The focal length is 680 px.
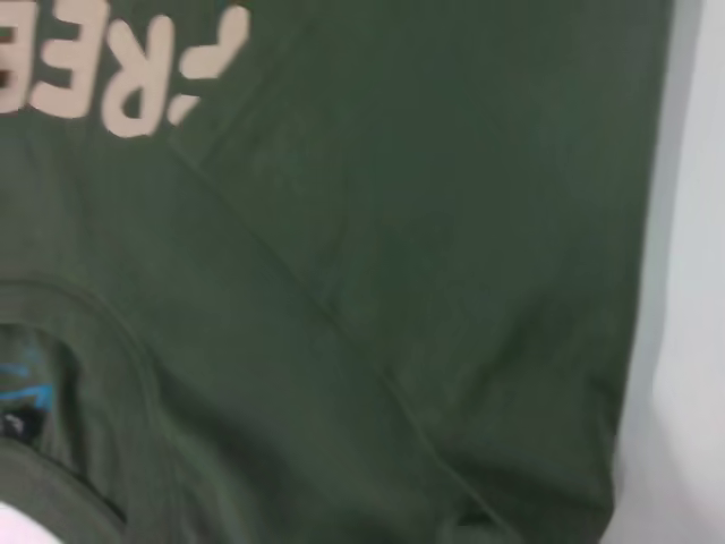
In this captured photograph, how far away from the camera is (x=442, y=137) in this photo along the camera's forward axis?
0.748 feet

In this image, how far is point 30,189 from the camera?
30.6 cm

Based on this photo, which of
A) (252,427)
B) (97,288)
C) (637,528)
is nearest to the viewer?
(637,528)

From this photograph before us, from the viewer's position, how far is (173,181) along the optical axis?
0.900 ft

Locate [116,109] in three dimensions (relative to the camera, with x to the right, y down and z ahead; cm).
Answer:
(-10.6, -6.9, 29.0)

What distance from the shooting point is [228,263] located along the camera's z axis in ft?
0.85

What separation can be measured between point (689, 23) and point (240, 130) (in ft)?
0.51

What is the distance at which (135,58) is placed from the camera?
11.34 inches

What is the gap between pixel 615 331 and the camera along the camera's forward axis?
0.20 m

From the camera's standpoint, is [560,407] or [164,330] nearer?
[560,407]

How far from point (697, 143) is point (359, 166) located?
0.348ft

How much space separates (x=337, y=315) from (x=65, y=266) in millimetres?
131

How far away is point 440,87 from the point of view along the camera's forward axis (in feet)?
0.75

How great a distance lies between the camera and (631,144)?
0.20 metres

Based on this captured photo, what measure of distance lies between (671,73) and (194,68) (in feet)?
0.57

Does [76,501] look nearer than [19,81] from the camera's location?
Yes

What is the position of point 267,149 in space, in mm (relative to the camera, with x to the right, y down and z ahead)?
(-38, -47, 257)

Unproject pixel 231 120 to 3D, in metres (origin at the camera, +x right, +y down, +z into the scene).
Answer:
(-0.053, -0.059, 0.265)

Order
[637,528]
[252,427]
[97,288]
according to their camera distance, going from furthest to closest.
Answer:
1. [97,288]
2. [252,427]
3. [637,528]

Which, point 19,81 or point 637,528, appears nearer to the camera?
point 637,528

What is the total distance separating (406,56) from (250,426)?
5.58 inches

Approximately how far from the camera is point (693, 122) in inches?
7.89

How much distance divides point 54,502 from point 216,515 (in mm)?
79
